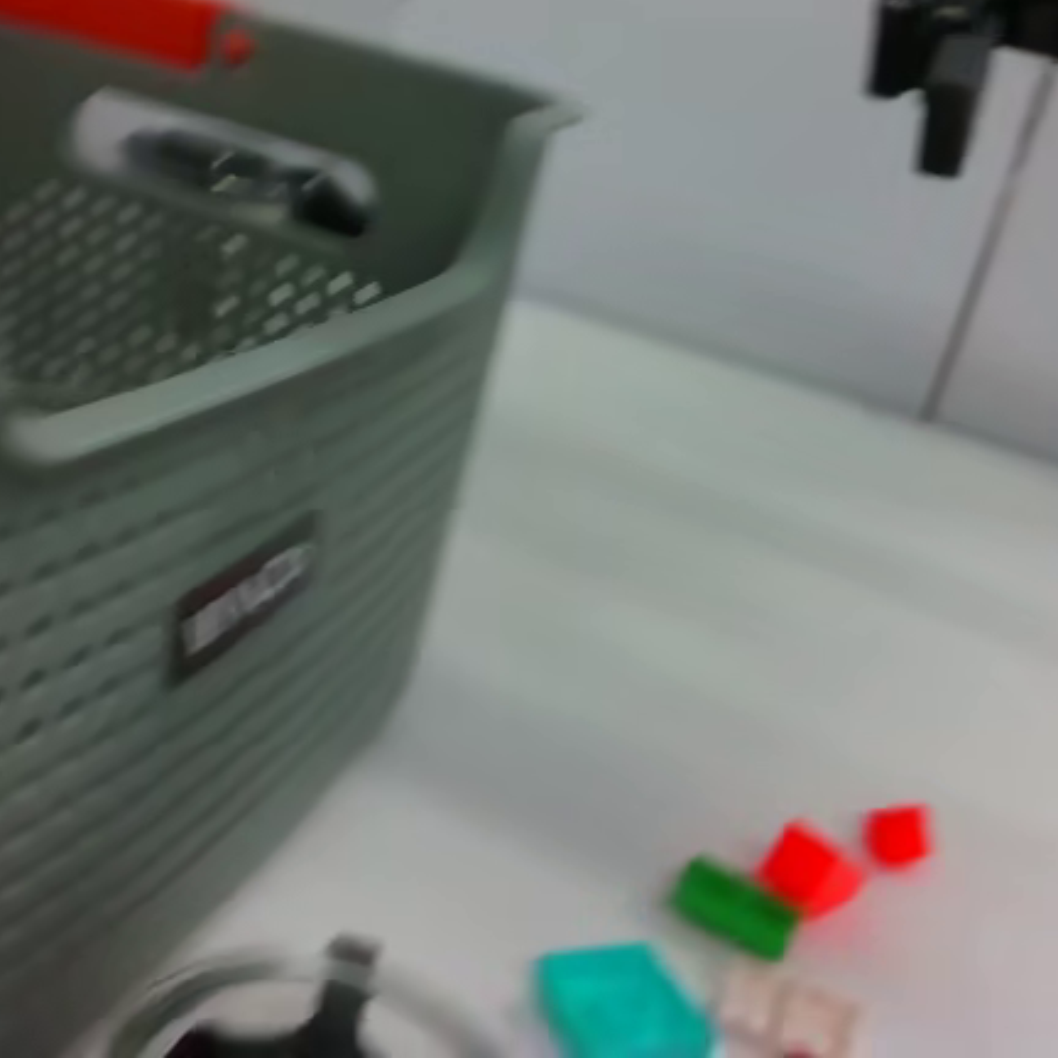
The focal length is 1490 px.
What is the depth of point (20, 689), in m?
0.239
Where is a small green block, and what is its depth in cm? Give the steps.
Location: (721, 900)
Edges: (721, 937), (750, 880)
Span in the image = √((750 - 721)² + (937 - 880)²) = 64 px
Actual span ≈ 1.7 cm
Distance from the camera = focal length · actual span / span in the image = 1490 · 1.7 / 64 = 39.6 cm
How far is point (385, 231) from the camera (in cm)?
46.0
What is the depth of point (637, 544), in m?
0.623
